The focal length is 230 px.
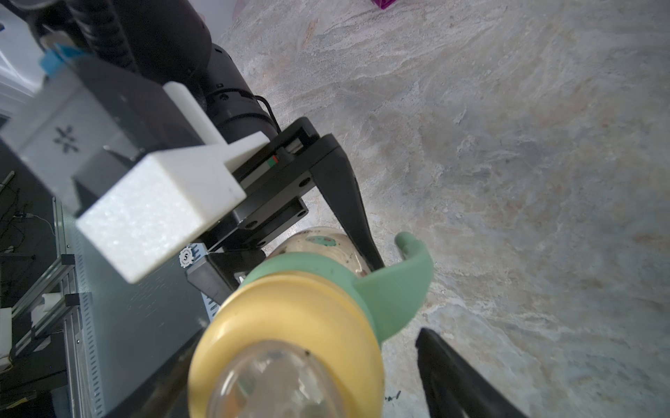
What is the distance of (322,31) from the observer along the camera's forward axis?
0.440 m

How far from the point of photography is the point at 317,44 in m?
0.439

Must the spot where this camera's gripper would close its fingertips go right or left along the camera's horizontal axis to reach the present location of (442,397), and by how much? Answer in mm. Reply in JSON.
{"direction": "right", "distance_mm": 41}

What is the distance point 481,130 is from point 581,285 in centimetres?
19.3

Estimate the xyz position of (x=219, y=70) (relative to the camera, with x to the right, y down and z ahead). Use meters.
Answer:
(-0.068, -0.087, 0.158)

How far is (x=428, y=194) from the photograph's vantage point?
32.0 cm

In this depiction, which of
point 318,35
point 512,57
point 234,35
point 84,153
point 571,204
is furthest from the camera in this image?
point 234,35

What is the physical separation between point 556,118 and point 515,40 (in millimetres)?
114

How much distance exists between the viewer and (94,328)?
0.551 meters

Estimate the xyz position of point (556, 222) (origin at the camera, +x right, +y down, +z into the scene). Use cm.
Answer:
(26.6, 1.4, 26.4)

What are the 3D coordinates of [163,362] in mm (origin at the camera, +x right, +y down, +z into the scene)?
(-301, 275, 449)

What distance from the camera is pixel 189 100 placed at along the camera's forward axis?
7.9 centimetres

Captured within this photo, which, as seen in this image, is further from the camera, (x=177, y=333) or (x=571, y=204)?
(x=177, y=333)

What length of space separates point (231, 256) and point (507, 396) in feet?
1.074

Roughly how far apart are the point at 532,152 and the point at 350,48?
31.1 cm

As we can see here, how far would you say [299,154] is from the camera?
0.132m

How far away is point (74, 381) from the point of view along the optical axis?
1.789 feet

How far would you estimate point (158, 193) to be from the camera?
5.4 cm

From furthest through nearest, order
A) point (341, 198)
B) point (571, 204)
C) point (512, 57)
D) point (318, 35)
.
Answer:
point (318, 35) > point (512, 57) > point (571, 204) > point (341, 198)

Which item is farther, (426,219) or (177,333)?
(177,333)

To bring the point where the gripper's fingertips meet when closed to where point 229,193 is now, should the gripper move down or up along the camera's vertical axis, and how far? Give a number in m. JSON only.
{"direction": "up", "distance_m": 0.055}

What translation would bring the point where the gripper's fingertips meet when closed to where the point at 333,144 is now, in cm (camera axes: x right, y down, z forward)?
(0.6, -8.2, 2.5)

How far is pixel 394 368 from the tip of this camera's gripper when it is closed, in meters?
0.268

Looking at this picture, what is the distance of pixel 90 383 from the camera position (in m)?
0.523

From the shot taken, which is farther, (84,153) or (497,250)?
(497,250)

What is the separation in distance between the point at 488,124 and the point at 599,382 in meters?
0.280

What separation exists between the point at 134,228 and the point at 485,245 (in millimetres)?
339
